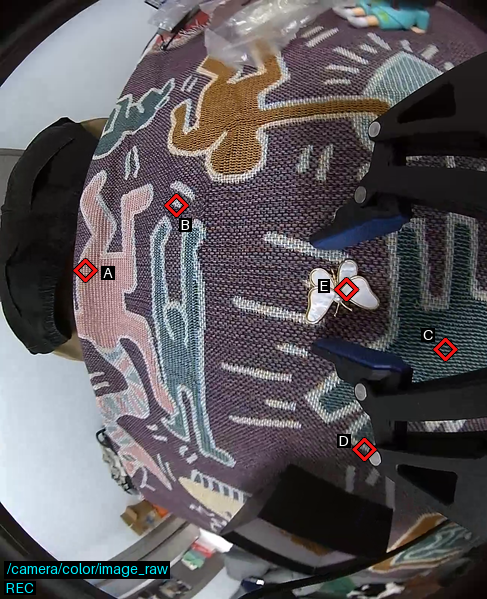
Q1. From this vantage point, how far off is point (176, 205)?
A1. 6.6 inches

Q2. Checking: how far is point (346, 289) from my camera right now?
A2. 4.5 inches

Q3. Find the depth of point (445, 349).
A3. 3.7 inches

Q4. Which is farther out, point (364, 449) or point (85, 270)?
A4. point (85, 270)

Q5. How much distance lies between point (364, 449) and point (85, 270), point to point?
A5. 12.3 inches

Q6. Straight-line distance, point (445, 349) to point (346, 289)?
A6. 2.8 inches

